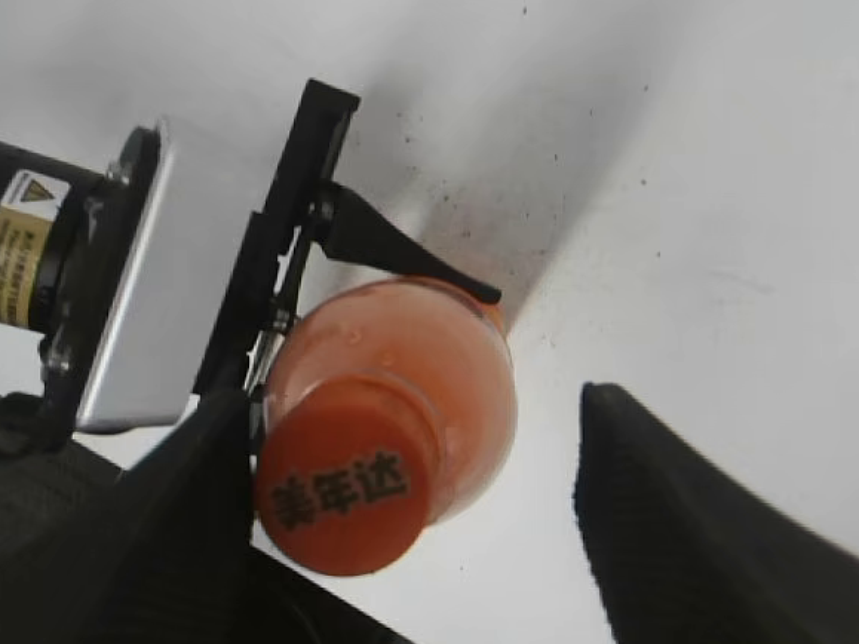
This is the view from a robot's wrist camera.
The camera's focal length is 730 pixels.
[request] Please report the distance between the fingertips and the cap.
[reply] 16mm.
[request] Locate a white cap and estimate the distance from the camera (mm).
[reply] Not in view.
